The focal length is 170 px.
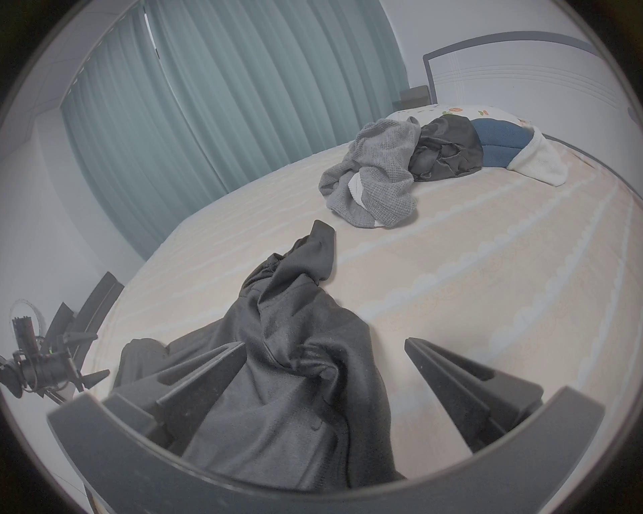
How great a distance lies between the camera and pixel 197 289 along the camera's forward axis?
27.1cm

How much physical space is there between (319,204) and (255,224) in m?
0.163

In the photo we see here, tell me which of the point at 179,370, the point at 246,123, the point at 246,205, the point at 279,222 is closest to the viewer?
the point at 179,370

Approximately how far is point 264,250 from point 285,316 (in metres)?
0.171

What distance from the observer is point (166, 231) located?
1.476 meters

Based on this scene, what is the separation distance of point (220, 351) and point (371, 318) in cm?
11.4

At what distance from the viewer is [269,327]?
0.130 meters

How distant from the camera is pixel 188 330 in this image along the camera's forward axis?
0.663 ft

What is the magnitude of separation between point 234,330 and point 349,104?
1506 mm

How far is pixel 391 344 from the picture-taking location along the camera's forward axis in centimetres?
11.7

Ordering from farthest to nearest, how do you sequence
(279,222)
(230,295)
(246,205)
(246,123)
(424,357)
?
(246,123)
(246,205)
(279,222)
(230,295)
(424,357)

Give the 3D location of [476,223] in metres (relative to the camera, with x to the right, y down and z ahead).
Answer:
(0.190, -0.041, 0.166)

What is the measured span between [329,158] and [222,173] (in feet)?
3.442

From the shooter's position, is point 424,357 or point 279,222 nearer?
point 424,357

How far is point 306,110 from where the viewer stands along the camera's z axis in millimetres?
1022

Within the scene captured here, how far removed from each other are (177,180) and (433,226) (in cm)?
184.2

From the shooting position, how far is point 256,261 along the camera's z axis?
0.871 ft

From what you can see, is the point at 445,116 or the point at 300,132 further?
the point at 300,132

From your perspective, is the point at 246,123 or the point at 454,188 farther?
the point at 246,123

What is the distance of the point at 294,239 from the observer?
0.273 meters

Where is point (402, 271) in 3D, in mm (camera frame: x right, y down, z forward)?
(80, 14, 161)

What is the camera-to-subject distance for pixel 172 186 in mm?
1209

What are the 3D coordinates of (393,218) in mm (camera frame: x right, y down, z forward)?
(89, -48, 202)
